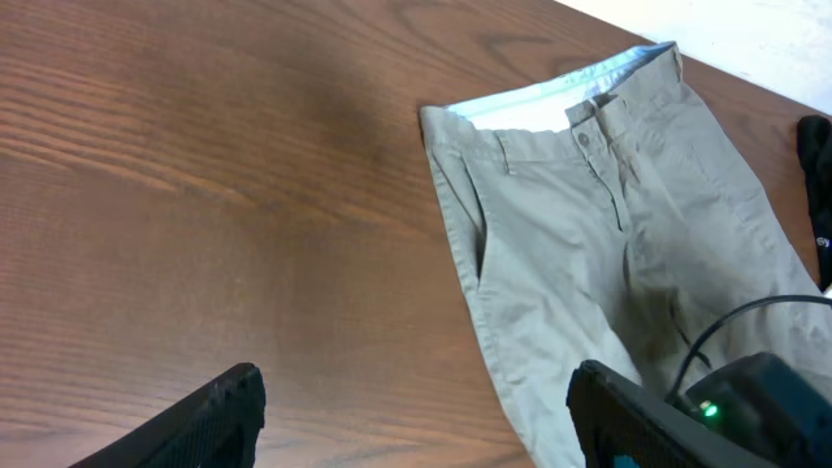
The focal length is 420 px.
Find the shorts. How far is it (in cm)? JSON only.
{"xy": [616, 238], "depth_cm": 48.8}
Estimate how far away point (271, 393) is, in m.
0.332
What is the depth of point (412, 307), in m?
0.387
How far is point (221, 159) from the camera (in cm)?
36.0
